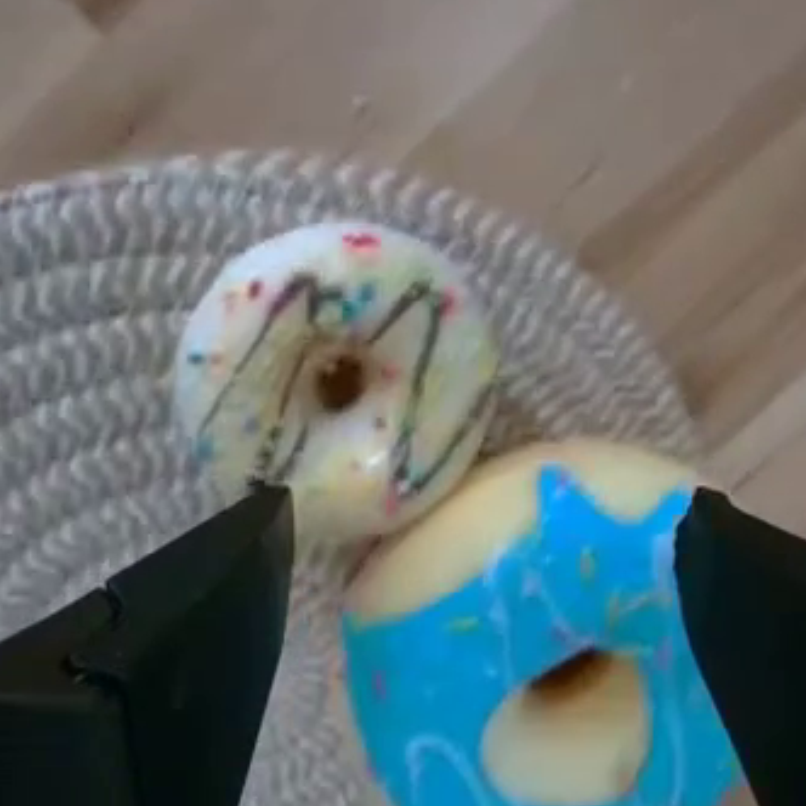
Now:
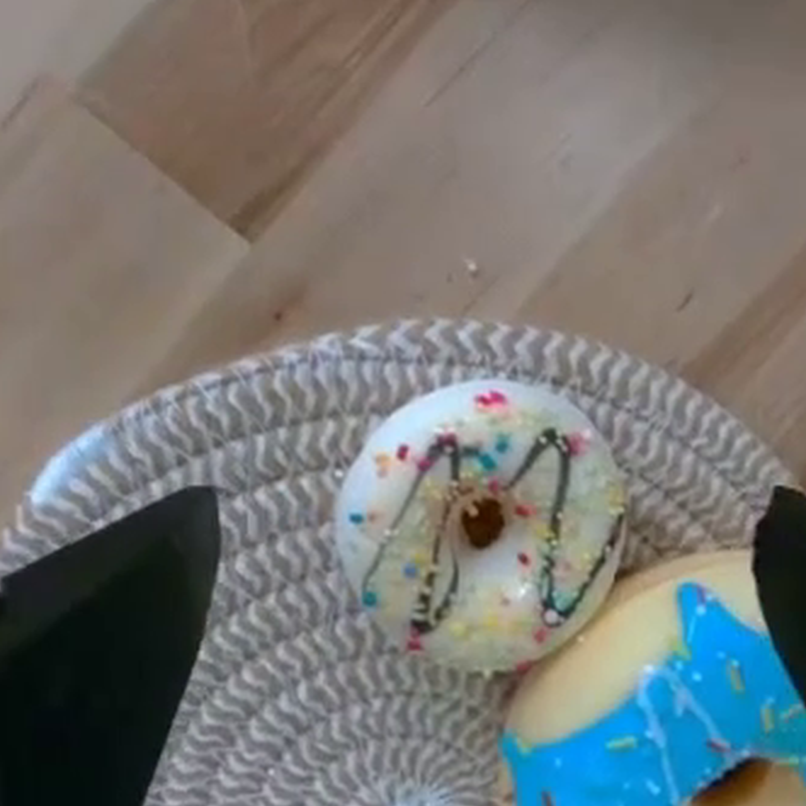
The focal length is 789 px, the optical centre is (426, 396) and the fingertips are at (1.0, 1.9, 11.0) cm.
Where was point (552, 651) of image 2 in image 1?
[401, 526]
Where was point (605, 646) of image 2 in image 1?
[458, 524]
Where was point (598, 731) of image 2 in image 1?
[440, 610]
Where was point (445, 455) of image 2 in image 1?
[302, 296]
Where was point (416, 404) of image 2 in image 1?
[278, 239]
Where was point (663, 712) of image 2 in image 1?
[509, 594]
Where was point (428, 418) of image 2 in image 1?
[289, 255]
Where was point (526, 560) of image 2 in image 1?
[383, 425]
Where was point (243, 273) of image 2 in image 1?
[92, 68]
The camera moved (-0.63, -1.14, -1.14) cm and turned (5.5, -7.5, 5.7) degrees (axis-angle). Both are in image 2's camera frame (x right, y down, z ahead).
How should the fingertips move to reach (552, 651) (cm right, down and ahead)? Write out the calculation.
In image 1: (401, 526)
Lens distortion: small
With the camera's turn undone = (401, 526) rotated by (-5.5, 7.5, -5.7) degrees = (522, 603)
Shift in y = 603 − 651 = -48 px
Pixels from centre = 603 − 396 = 207 px
Depth = (focal length × move down − pixels from centre × move ahead) ÷ shift = (789 × (-1.14) − 207 × (-1.14)) ÷ (-48) = (-899.46 − (-235.98)) ÷ (-48) = -663.48 ÷ (-48) = 13.8 cm
Right of the camera = (x − centre x) × depth ÷ focal length = (552 − 426) × 13.8 ÷ 789 = 2.2 cm
Down from the camera = (y − centre y) × depth ÷ focal length = (651 − 396) × 13.8 ÷ 789 = 4.5 cm
Offset = (right, down, depth) − fingertips = (2.2, 4.5, 13.8) − (1.0, 1.9, 11.0) = (1.2, 2.6, 2.8) cm
Would the fingertips close on that exact spot? no
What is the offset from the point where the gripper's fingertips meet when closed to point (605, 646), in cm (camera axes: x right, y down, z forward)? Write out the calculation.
In image 1: (458, 524)
Lens distortion: small
With the camera's turn undone = (458, 524) rotated by (-5.5, 7.5, -5.7) degrees = (581, 597)
Shift in y = 597 − 646 = -49 px
Pixels from centre = 597 − 396 = 201 px
Depth = (focal length × move down − pixels from centre × move ahead) ÷ shift = (789 × (-1.14) − 201 × (-1.14)) ÷ (-49) = (-899.46 − (-229.14)) ÷ (-49) = -670.32 ÷ (-49) = 13.7 cm
Right of the camera = (x − centre x) × depth ÷ focal length = (605 − 426) × 13.7 ÷ 789 = 3.1 cm
Down from the camera = (y − centre y) × depth ÷ focal length = (646 − 396) × 13.7 ÷ 789 = 4.3 cm
Offset = (right, down, depth) − fingertips = (3.1, 4.3, 13.7) − (1.0, 1.9, 11.0) = (2.1, 2.4, 2.7) cm
Would the fingertips close on that exact spot? no
